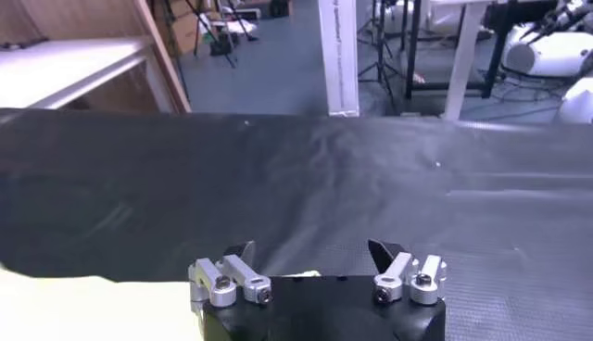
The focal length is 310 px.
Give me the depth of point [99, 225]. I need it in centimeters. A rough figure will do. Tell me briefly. Point [99, 225] is at a depth of 35 centimeters.
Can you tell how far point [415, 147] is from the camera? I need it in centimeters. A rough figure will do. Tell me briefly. Point [415, 147] has a depth from the camera of 38 centimeters.
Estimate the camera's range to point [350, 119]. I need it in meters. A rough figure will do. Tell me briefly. The camera sees point [350, 119] at a depth of 0.46 meters.
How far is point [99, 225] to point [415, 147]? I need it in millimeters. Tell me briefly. A straight line from point [99, 225] to point [415, 147] would be 389 millimeters long.
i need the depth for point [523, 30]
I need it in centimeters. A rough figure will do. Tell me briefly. Point [523, 30] sits 219 centimeters from the camera.
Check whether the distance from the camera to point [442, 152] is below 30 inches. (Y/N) Y
